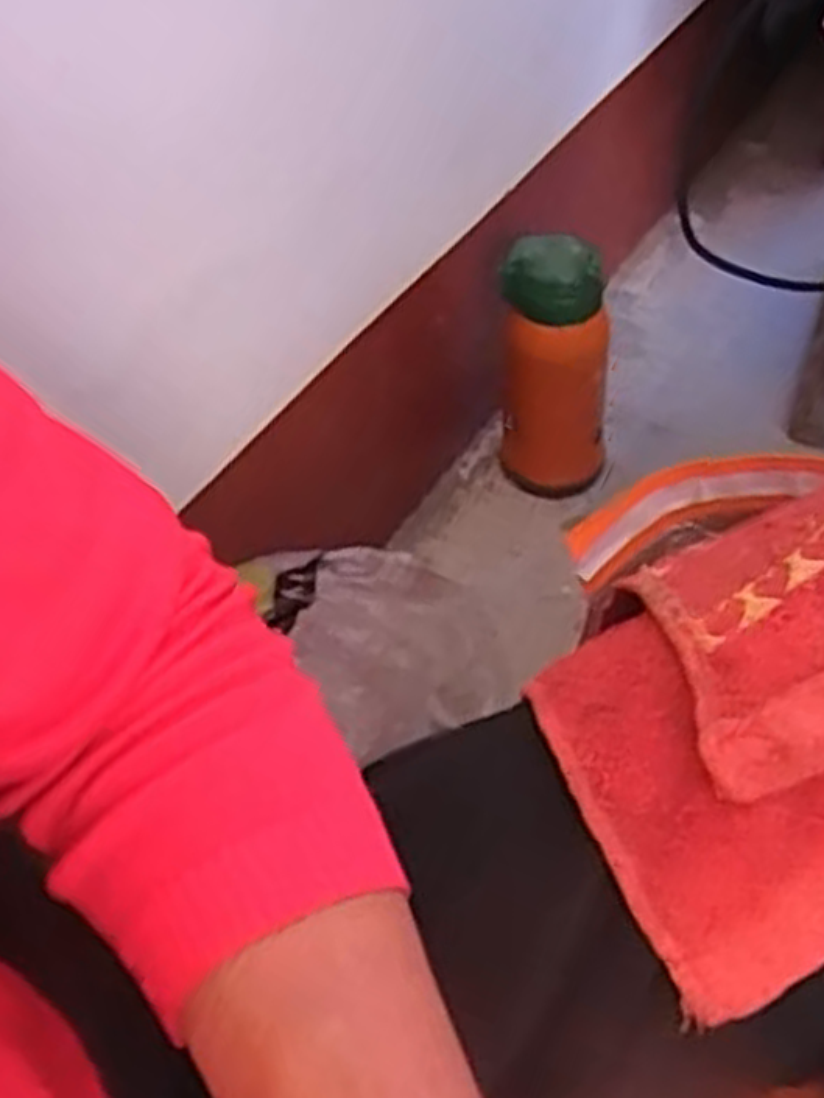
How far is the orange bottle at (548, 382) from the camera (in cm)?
88.7
